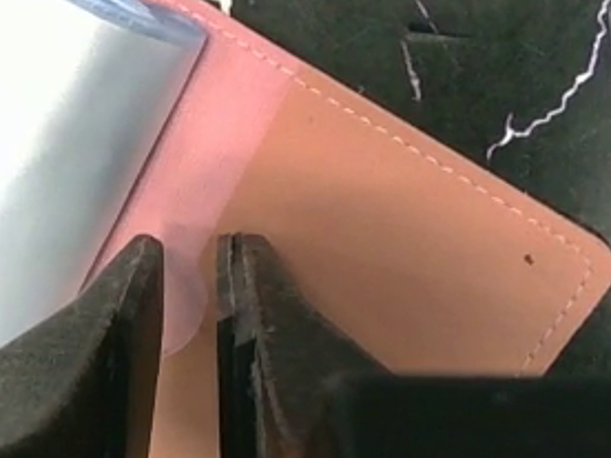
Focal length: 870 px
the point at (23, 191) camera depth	14.1 cm
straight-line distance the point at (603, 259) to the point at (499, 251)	1.5 cm
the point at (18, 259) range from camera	14.7 cm
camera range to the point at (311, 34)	14.1 cm
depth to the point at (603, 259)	13.8 cm
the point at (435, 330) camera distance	14.6 cm
